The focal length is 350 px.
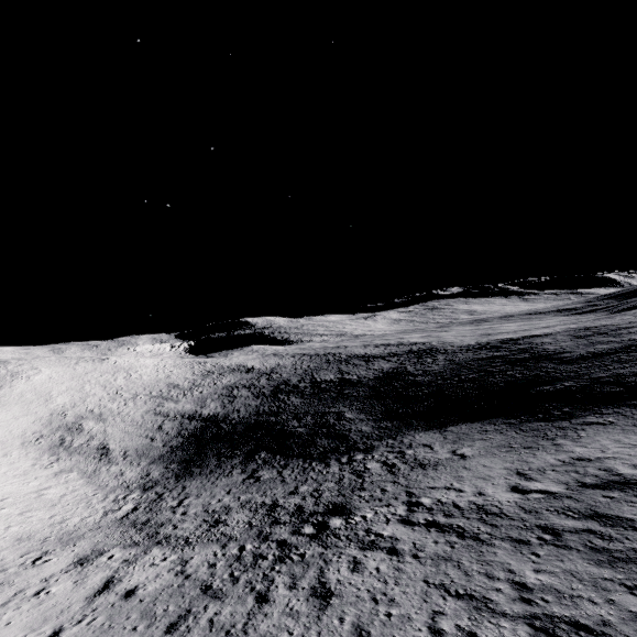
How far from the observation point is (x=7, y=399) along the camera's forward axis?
58686 mm

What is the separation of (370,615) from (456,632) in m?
2.33

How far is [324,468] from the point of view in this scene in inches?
1150

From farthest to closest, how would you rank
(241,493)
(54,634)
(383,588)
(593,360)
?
(593,360), (241,493), (54,634), (383,588)

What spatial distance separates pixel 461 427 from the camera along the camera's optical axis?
29900 mm

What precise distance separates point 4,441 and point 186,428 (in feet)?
75.0

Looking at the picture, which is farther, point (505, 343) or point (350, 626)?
point (505, 343)

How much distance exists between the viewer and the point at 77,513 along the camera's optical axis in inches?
1230

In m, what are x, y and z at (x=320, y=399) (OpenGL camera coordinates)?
(0.41, -12.84, -54.70)

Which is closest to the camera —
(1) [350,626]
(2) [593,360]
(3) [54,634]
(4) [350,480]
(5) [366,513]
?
(1) [350,626]

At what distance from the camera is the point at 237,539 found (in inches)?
726

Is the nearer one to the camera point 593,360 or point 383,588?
point 383,588

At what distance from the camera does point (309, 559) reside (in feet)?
45.7

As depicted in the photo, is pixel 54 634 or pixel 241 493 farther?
pixel 241 493

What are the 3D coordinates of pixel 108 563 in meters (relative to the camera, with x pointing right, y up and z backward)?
(-10.98, -12.92, -18.74)

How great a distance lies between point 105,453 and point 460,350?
195 ft

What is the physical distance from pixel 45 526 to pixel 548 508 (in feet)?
115

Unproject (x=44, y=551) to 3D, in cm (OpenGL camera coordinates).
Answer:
(-1739, -1492, -2280)

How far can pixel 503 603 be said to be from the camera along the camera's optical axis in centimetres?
861

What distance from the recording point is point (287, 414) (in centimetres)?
5162

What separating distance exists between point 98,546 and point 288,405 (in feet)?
114

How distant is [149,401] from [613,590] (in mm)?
70280

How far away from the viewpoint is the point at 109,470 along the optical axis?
143ft
